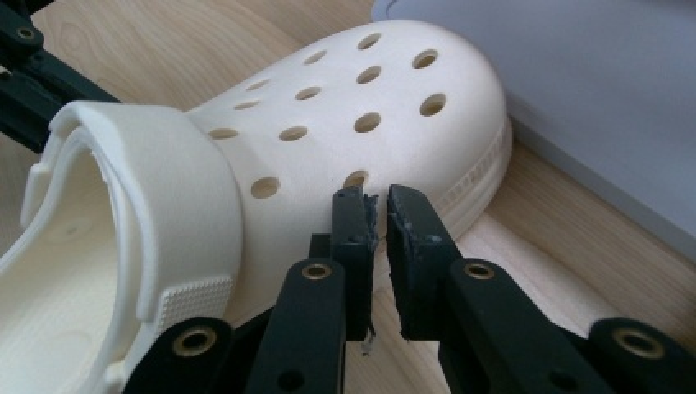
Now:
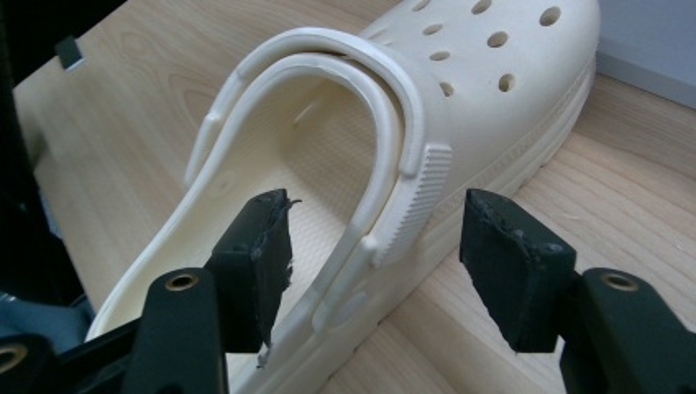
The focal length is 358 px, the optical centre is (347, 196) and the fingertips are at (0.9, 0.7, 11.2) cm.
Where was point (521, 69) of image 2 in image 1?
[379, 166]
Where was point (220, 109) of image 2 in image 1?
[47, 161]
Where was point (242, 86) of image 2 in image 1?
[60, 142]
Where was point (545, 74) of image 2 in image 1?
[408, 176]
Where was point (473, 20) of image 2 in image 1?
[353, 91]
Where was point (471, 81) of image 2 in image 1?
[309, 176]
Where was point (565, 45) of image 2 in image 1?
[442, 142]
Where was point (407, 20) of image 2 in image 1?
[291, 75]
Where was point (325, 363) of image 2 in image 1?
out of view
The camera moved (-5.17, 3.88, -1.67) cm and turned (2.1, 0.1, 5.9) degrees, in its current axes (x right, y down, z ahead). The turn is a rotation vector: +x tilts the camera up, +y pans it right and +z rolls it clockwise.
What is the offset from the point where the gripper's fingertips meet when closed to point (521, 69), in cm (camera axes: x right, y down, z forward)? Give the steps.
In image 1: (379, 166)
Lens distortion: small
With the camera's turn undone = (379, 166) rotated by (-2.1, -0.1, -5.9) degrees = (376, 176)
Shift in x = 376 - 521 = -145 px
Pixels from centre = 376 - 347 = 29 px
Depth = (focal length × move right - pixels from centre × move ahead) / shift = (358 × (-5.17) - 29 × (-1.67)) / (-145) = (-1850.86 - (-48.43)) / (-145) = -1802.43 / (-145) = 12.4 cm
Right of the camera = (x - centre x) × depth / focal length = (521 - 347) × 12.4 / 358 = 6.0 cm
Down from the camera = (y - centre y) × depth / focal length = (69 - 196) × 12.4 / 358 = -4.4 cm
Offset = (right, down, depth) - fingertips = (6.0, -4.4, 12.4) - (0.9, 0.7, 11.2) = (5.1, -5.1, 1.2) cm
Between the fingers? no
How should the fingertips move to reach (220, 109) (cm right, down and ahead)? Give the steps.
In image 1: (47, 161)
Lens distortion: small
With the camera's turn undone = (47, 161) rotated by (-2.1, -0.1, -5.9) degrees = (45, 205)
Shift in x = 45 - 220 = -175 px
Pixels from centre = 45 - 347 = -302 px
Depth = (focal length × move right - pixels from centre × move ahead) / shift = (358 × (-5.17) - (-302) × (-1.67)) / (-175) = (-1850.86 - 504.34) / (-175) = -2355.2 / (-175) = 13.5 cm
Right of the camera = (x - centre x) × depth / focal length = (220 - 347) × 13.5 / 358 = -4.8 cm
Down from the camera = (y - centre y) × depth / focal length = (109 - 196) × 13.5 / 358 = -3.3 cm
Offset = (right, down, depth) - fingertips = (-4.8, -3.3, 13.5) - (0.9, 0.7, 11.2) = (-5.7, -4.0, 2.3) cm
Between the fingers? no
